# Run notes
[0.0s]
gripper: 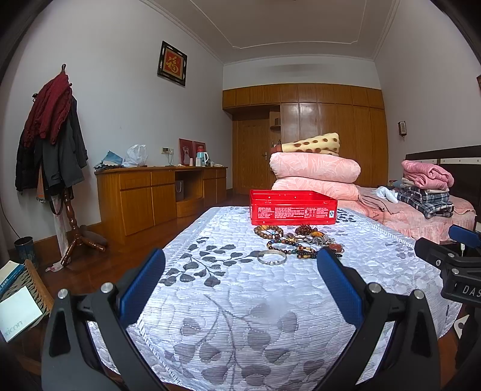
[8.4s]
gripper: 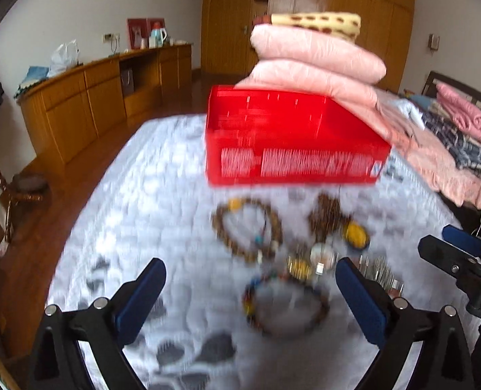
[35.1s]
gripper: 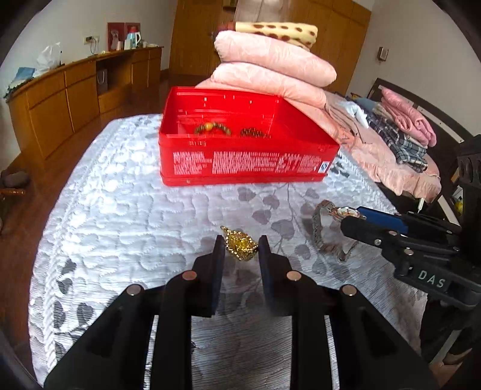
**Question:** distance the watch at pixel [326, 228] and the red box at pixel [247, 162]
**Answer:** ~0.13 meters.

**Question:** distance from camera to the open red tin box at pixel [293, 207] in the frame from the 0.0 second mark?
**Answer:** ~0.47 meters.

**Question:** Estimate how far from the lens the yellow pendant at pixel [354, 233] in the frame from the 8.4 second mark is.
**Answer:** ~0.19 meters.

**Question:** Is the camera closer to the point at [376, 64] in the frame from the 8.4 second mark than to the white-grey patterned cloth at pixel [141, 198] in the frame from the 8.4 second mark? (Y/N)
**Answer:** N.

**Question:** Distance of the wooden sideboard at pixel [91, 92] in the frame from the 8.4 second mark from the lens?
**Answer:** ~1.08 meters.

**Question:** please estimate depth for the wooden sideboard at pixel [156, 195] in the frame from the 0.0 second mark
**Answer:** ~1.76 meters.

